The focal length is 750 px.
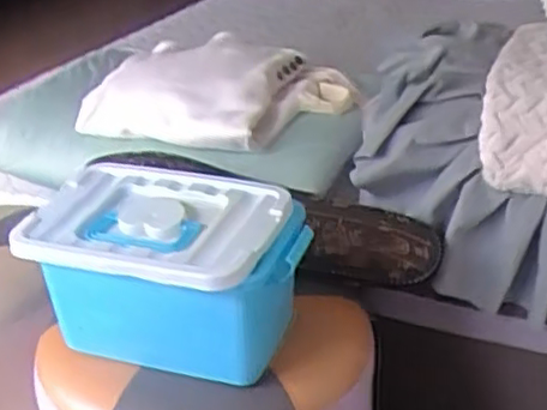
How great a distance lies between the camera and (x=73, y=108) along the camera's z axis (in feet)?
3.61

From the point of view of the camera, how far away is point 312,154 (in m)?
0.98

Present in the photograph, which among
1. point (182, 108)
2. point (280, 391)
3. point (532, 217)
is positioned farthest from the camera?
point (182, 108)

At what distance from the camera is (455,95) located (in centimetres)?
82.5

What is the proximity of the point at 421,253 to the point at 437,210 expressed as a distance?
59 mm

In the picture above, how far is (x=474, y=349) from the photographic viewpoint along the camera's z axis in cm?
99.6

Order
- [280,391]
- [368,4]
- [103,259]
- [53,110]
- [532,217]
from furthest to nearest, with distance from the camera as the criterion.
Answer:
[368,4], [53,110], [532,217], [280,391], [103,259]

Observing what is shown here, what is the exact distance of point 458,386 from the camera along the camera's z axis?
3.360 feet

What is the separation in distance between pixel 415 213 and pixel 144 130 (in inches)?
15.19

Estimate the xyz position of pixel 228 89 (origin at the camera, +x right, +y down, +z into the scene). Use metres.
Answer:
(-0.062, -0.159, 1.026)

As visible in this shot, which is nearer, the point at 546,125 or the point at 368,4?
the point at 546,125

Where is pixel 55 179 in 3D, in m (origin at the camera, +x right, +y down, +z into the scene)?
(-0.307, -0.036, 1.050)

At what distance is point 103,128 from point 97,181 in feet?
0.92

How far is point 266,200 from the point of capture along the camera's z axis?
0.74 metres

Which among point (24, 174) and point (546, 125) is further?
point (24, 174)

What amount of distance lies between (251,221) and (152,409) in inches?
8.06

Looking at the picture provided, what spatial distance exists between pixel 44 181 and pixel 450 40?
587mm

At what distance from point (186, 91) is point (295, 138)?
16.2 centimetres

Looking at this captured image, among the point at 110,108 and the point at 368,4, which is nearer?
the point at 110,108

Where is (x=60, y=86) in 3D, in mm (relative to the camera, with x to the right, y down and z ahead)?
(-341, -190, 1193)

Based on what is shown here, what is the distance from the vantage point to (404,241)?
837mm

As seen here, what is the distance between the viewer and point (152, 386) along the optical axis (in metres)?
0.74

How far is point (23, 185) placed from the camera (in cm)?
115.2
